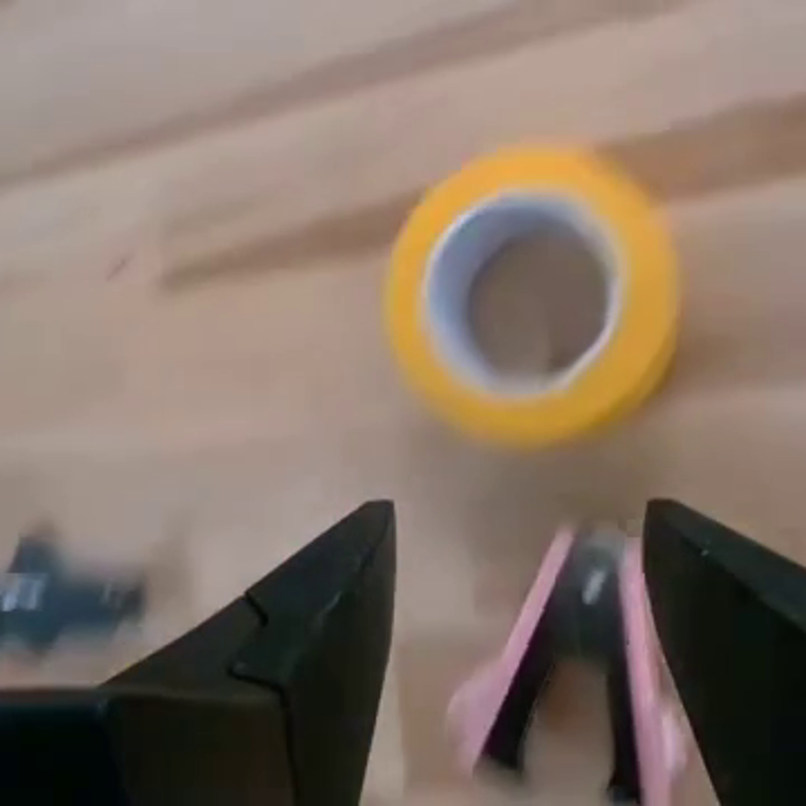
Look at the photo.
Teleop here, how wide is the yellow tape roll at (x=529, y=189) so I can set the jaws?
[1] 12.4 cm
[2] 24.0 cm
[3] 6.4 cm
3
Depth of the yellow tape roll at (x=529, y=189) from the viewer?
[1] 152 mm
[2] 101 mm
1
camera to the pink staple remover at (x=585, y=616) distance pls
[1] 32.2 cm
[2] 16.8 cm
2
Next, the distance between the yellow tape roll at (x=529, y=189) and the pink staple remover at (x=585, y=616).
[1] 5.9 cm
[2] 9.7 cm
2
